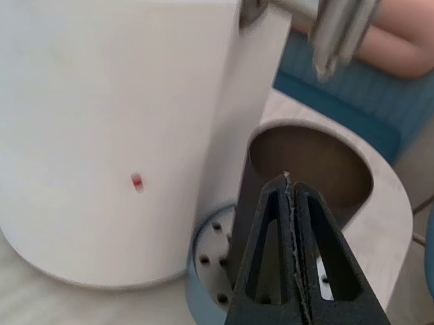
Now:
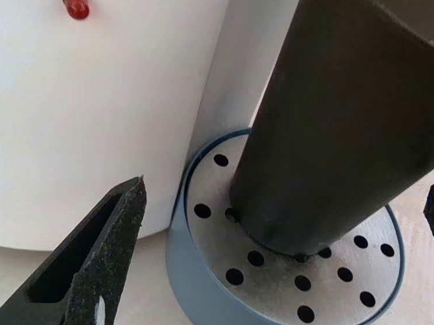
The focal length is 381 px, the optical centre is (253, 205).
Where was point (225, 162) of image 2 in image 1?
[219, 228]
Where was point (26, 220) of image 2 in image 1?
[106, 270]
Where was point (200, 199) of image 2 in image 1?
[203, 251]
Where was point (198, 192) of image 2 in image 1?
[202, 249]
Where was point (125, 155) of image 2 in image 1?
[159, 234]
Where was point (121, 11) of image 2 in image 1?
[157, 179]
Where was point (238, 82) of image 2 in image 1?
[222, 184]
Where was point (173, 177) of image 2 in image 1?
[186, 242]
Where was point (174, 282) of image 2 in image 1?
[190, 305]
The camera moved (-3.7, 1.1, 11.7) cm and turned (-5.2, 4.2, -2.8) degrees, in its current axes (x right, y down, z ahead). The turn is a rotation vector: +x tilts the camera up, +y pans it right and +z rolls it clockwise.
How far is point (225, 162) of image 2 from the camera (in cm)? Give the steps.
In image 1: (219, 228)
Lens distortion: small
Without the rotation = (219, 228) rotated by (5.2, -4.2, 2.8) degrees = (190, 191)
Disparity in x = 190 - 225 = -35 px
Pixels from centre = 190 - 253 = -63 px
Depth = (focal length * move right - pixels from centre * move ahead) / disparity = (381 * (-3.7) - (-63) * 11.7) / (-35) = (-1409.7 - (-737.1)) / (-35) = -672.6 / (-35) = 19.2 cm
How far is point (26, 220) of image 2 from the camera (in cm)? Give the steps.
In image 1: (106, 270)
Lens distortion: small
Without the rotation = (106, 270) rotated by (5.2, -4.2, 2.8) degrees = (72, 228)
Disparity in x = 72 - 26 = 46 px
Pixels from centre = 72 - 253 = -181 px
Depth = (focal length * move right - pixels from centre * move ahead) / disparity = (381 * (-3.7) - (-181) * 11.7) / 46 = (-1409.7 - (-2117.7)) / 46 = 708 / 46 = 15.4 cm
